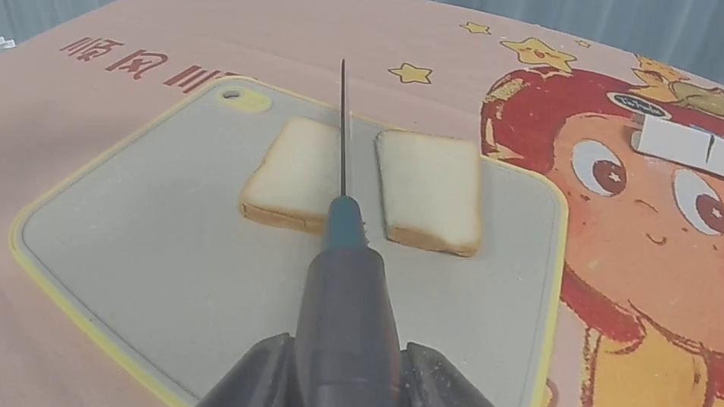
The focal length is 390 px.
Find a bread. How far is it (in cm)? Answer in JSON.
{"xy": [430, 176], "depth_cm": 20.8}
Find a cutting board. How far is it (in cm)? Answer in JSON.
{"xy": [142, 244], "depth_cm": 17.2}
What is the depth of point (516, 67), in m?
0.36
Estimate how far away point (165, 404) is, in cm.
11.8
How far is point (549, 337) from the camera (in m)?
0.15
